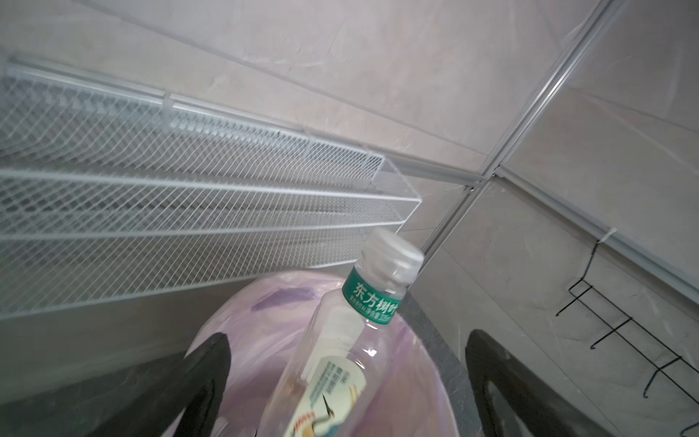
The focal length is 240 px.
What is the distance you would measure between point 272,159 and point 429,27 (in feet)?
0.923

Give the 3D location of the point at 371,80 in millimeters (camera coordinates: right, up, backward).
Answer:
(31, 170, -351)

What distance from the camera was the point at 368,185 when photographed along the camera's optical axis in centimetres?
43.6

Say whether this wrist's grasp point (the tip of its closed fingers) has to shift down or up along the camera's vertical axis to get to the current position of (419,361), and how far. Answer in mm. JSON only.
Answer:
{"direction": "down", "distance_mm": 123}

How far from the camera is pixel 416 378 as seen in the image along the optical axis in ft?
0.958

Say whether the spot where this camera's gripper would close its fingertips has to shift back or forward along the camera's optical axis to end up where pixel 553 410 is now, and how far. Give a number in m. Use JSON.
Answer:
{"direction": "back", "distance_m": 0.036}

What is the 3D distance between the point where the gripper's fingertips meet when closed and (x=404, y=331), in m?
0.250

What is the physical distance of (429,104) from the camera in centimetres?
43.8

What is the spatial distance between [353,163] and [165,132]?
0.243m

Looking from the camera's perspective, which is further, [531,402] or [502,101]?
[502,101]

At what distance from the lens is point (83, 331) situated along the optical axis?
350 mm

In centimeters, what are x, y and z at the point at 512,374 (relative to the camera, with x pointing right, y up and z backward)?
(4.7, -4.5, -7.0)

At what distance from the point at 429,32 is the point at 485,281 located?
0.632 metres

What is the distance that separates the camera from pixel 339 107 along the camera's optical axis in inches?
13.79

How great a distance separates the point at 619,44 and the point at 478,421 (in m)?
0.835

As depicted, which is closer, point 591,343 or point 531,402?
point 531,402

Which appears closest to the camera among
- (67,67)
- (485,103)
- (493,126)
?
(67,67)

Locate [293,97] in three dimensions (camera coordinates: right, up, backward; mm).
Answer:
(-70, 129, -309)

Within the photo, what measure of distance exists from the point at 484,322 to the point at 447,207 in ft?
1.086

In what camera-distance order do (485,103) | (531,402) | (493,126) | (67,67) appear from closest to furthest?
(531,402) → (67,67) → (485,103) → (493,126)

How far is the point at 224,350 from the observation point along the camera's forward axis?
0.300 feet

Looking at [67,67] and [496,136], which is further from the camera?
[496,136]

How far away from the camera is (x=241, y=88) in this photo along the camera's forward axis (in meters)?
0.273

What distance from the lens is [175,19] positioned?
0.704 ft

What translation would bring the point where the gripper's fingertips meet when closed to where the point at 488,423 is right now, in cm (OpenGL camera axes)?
(4.7, -1.7, 1.2)

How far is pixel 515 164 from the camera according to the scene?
25.35 inches

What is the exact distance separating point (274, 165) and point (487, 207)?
62.5cm
